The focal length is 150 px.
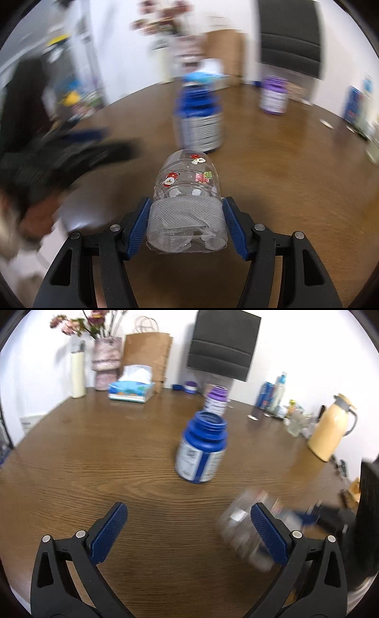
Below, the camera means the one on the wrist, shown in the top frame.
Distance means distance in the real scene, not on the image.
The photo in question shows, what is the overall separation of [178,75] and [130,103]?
1.464 ft

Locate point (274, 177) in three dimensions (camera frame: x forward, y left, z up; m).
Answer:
(0.182, -0.125, -0.024)

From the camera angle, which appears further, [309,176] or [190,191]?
[309,176]

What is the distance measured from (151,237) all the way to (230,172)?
144 mm

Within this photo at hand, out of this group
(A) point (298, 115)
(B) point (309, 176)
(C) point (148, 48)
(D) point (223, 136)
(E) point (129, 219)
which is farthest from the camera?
(C) point (148, 48)

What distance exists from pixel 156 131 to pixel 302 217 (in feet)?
0.98

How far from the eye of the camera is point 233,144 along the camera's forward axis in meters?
0.24

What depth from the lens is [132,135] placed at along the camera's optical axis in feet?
0.98

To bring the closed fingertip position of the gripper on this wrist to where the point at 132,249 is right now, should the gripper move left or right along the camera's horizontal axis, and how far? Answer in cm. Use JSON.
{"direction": "left", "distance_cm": 3.0}

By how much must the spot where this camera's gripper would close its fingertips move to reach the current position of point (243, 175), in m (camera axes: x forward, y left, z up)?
(0.062, -0.076, 0.015)

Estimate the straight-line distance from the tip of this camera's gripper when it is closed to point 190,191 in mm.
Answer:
30

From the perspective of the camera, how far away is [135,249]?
0.07m

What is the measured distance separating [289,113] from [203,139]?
0.32m

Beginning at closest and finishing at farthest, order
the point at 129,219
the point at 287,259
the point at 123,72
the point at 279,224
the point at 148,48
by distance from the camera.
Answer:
the point at 287,259
the point at 129,219
the point at 279,224
the point at 148,48
the point at 123,72

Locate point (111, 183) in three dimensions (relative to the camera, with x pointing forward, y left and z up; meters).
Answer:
(0.203, 0.117, -0.035)

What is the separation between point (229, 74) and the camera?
1.703 feet

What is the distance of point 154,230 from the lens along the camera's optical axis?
0.09 meters

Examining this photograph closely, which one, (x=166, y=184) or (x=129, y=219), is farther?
(x=166, y=184)

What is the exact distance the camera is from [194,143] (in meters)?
0.22

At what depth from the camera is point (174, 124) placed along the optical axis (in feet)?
1.03

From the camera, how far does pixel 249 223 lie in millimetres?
76

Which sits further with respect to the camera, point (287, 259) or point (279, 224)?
point (279, 224)

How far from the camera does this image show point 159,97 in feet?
1.56

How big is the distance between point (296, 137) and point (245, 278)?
28.2cm

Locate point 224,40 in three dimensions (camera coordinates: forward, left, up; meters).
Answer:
(0.447, -0.158, 0.514)

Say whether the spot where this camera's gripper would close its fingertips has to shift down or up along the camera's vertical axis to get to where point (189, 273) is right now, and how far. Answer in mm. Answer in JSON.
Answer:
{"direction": "down", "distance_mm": 72}

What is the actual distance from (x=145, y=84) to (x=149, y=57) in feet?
0.78
